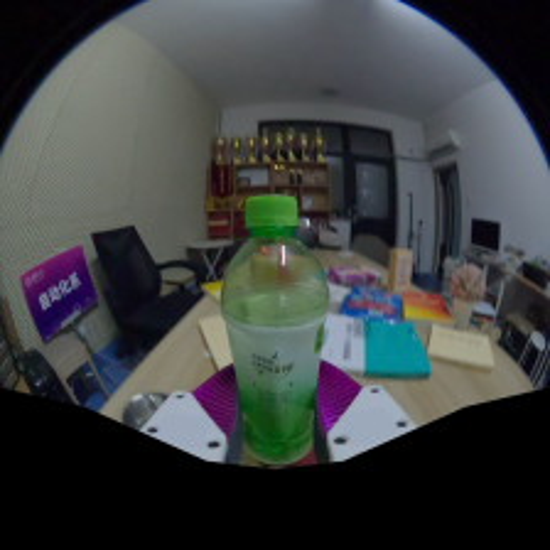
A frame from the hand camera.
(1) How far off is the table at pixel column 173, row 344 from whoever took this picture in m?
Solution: Estimated at 0.38 m.
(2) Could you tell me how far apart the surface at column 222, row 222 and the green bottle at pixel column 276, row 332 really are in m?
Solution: About 3.09 m apart.
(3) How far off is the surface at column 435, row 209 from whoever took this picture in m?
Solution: Its depth is about 2.83 m.
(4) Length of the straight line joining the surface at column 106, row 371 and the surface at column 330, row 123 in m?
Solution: ~4.09 m
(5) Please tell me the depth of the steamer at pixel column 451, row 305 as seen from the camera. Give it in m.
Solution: I can't spot any steamer.
